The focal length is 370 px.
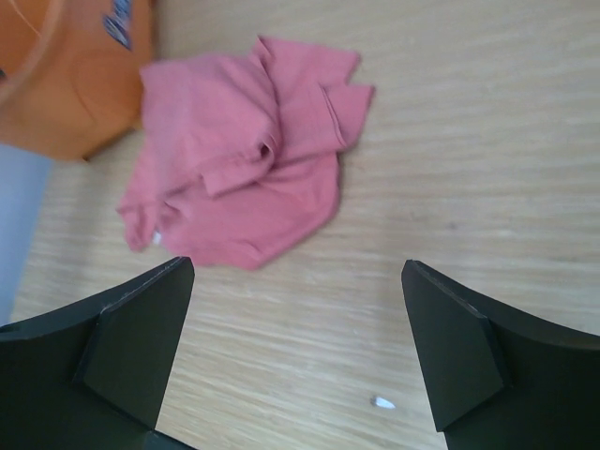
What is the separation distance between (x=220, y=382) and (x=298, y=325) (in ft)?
0.36

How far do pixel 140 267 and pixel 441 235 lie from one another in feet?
1.26

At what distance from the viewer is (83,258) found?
0.56 meters

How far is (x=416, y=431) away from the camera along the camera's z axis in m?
0.28

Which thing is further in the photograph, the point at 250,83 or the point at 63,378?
the point at 250,83

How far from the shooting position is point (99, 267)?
0.54m

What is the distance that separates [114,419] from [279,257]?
0.963 feet

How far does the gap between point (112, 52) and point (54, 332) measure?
0.53m

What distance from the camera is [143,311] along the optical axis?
0.11 m

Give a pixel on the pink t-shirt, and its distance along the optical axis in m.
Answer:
(239, 159), 0.375 m

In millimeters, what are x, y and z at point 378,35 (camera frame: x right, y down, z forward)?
(81, -200, 386)

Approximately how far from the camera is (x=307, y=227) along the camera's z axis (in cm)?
36.2

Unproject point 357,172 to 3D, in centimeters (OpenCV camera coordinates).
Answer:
(5.5, -5.1, 36.1)

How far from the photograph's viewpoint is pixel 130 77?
1.699 feet

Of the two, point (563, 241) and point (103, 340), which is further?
point (563, 241)

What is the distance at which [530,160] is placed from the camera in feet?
0.94

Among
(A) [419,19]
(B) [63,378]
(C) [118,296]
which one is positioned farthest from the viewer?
(A) [419,19]

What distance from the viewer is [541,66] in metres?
0.30
